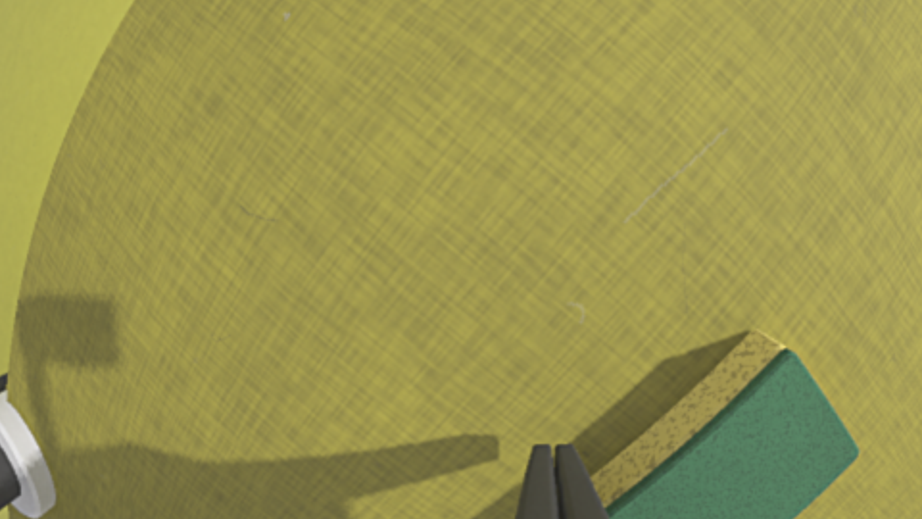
The horizontal offset in the image from the tool tip to the sponge at 723,469 is 56 mm right.
The three-part move needed to put the fingertips on the spot at 158,197 is 154 mm left, 86 mm up and 18 mm forward.
The up/down move of the end effector in its own frame that lines it up with the sponge at 723,469 is 3 mm down.
